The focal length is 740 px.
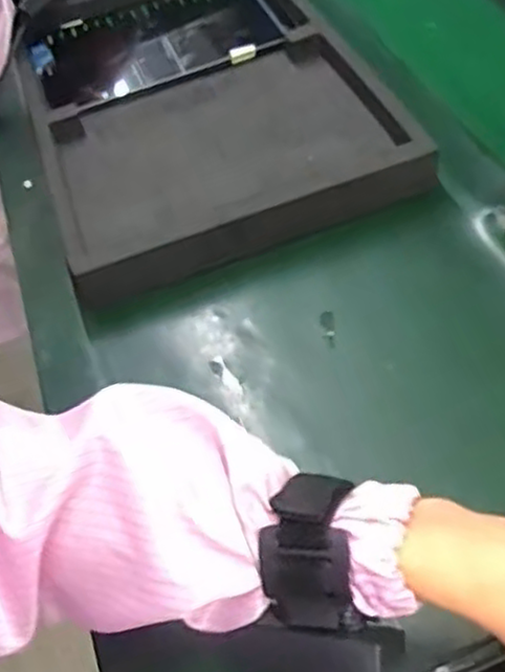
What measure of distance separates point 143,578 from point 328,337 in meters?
0.255

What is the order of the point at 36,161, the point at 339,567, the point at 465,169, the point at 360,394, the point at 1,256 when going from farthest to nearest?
1. the point at 1,256
2. the point at 36,161
3. the point at 465,169
4. the point at 360,394
5. the point at 339,567

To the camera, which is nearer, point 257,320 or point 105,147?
point 257,320

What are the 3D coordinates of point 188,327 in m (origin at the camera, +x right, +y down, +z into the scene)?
(-0.048, -0.007, 0.547)

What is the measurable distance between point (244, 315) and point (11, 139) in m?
0.347

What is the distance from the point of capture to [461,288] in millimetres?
515

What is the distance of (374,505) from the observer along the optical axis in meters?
0.295

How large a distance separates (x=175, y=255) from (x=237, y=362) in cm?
9.9

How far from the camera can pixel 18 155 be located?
71.5 centimetres

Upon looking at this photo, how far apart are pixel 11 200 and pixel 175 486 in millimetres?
485

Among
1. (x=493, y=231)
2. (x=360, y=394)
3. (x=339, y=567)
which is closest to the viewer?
(x=339, y=567)

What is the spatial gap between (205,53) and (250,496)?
0.545 m

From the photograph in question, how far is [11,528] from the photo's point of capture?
298 millimetres

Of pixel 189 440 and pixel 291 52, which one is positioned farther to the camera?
pixel 291 52

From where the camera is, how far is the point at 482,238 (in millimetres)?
537

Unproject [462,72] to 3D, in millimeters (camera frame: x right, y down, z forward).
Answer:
(218, -273, 780)

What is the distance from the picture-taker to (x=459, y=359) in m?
0.492

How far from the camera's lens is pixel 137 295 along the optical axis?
0.560 metres

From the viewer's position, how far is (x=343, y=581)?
28.8 centimetres

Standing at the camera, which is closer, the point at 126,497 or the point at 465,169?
the point at 126,497

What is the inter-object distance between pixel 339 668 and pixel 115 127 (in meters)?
0.514

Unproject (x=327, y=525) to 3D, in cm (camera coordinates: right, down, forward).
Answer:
(2.9, 7.3, 28.7)

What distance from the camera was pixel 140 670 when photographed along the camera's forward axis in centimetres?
38.4
